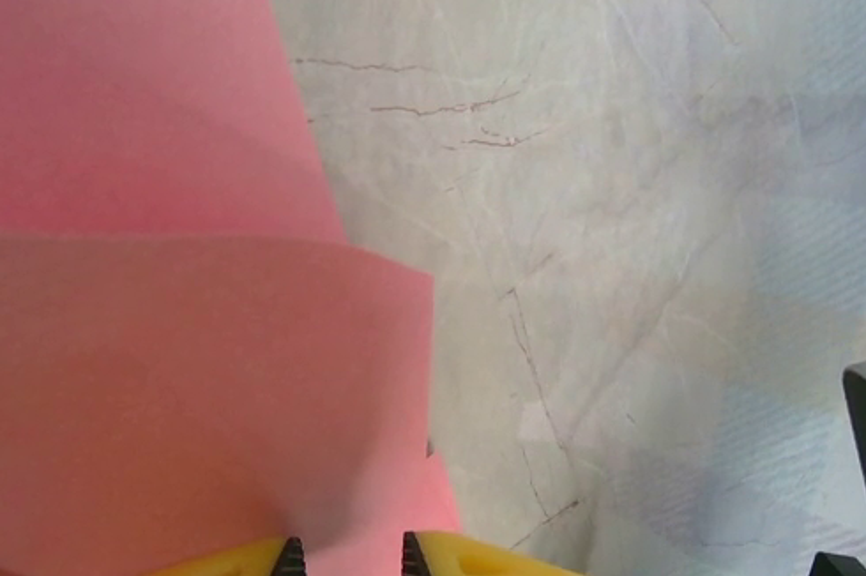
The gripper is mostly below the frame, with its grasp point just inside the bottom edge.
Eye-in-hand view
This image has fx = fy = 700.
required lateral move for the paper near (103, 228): left
